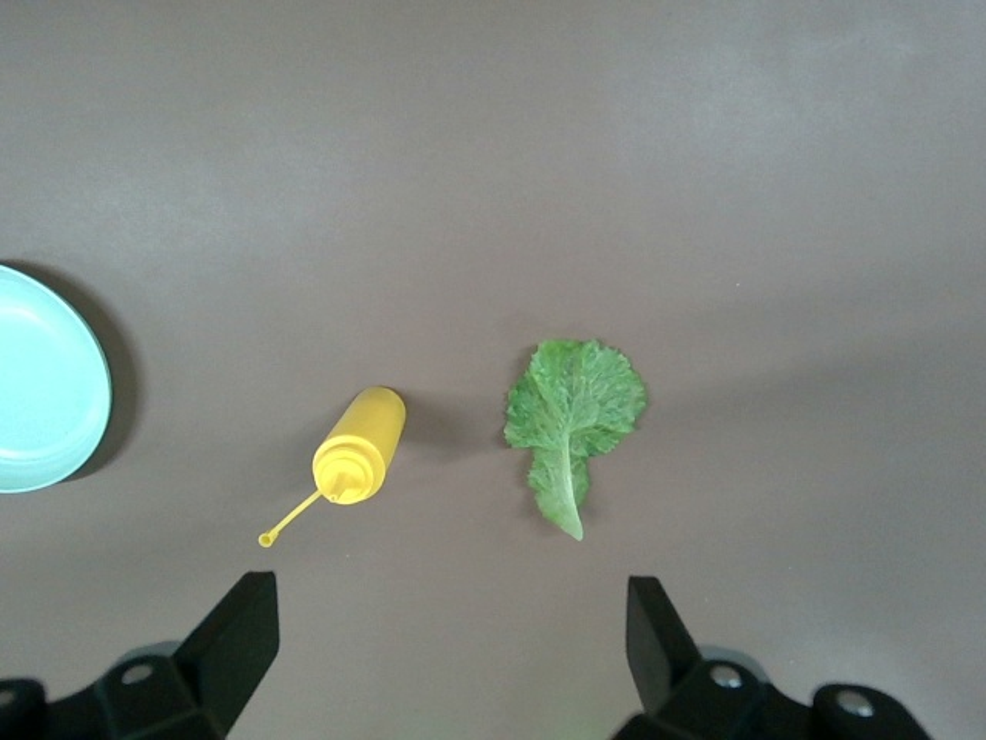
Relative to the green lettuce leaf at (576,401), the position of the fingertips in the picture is lower.
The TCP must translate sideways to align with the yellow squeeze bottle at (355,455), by 0.075 metres left.
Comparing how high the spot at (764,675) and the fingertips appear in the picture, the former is lower.
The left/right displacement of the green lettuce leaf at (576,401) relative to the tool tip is 0.082 metres right.
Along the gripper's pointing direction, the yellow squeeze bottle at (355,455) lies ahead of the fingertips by 0.208 metres.
